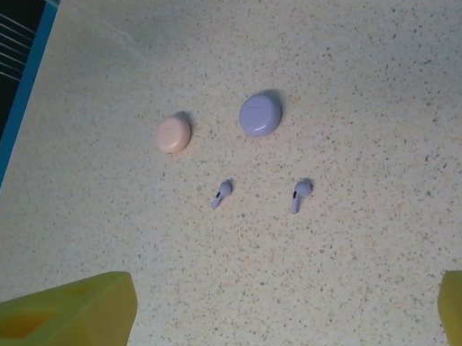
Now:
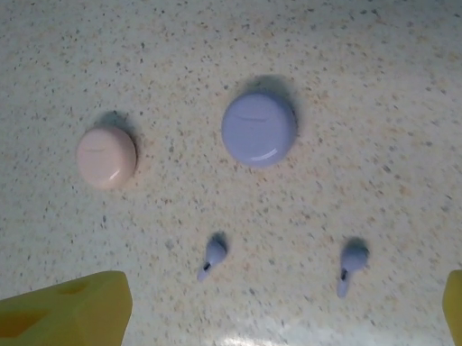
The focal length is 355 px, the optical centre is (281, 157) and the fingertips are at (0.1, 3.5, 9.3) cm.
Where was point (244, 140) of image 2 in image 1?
[249, 118]
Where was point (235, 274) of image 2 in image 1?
[235, 204]
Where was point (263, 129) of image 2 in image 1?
[260, 112]
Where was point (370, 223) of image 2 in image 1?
[316, 169]
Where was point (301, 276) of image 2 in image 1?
[273, 203]
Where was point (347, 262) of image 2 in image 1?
[297, 188]
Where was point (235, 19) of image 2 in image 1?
[257, 60]
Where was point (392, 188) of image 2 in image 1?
[329, 148]
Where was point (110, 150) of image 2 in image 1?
[176, 128]
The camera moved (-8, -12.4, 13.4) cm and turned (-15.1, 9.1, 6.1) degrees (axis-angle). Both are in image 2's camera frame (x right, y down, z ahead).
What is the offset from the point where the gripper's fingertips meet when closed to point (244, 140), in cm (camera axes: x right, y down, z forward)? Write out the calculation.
Same point in image 1: (249, 118)
Lens distortion: small
With the camera's turn undone = (249, 118) rotated by (15.1, -9.1, -6.1) degrees = (177, 23)
Parallax in y = 23 - 140 = -117 px
Pixels from centre = 23 - 157 = -134 px
Depth = (focal length * move down - pixels from centre * move ahead) / parallax = (355 * (-12.4) - (-134) * 13.4) / (-117) = (-4402 - (-1795.6)) / (-117) = -2606.4 / (-117) = 22.3 cm
Right of the camera = (x - centre x) * depth / focal length = (244 - 281) * 22.3 / 355 = -2.3 cm
Down from the camera = (y - centre y) * depth / focal length = (140 - 157) * 22.3 / 355 = -1.1 cm
Offset = (right, down, depth) - fingertips = (-2.3, -1.1, 22.3) - (0.1, 3.5, 9.3) = (-2.4, -4.6, 13.0) cm
Would closing now pinch that exact spot? no
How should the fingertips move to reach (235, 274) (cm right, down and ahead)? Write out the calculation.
Same point in image 1: (235, 204)
Lens distortion: small
With the camera's turn undone = (235, 204) rotated by (15.1, -9.1, -6.1) degrees = (176, 118)
Parallax in y = 118 - 274 = -156 px
Pixels from centre = 118 - 157 = -39 px
Depth = (focal length * move down - pixels from centre * move ahead) / parallax = (355 * (-12.4) - (-39) * 13.4) / (-156) = (-4402 - (-522.6)) / (-156) = -3879.4 / (-156) = 24.9 cm
Right of the camera = (x - centre x) * depth / focal length = (235 - 281) * 24.9 / 355 = -3.2 cm
Down from the camera = (y - centre y) * depth / focal length = (274 - 157) * 24.9 / 355 = 8.2 cm
Offset = (right, down, depth) - fingertips = (-3.2, 8.2, 24.9) - (0.1, 3.5, 9.3) = (-3.3, 4.7, 15.6) cm
Would closing now pinch that exact spot? no
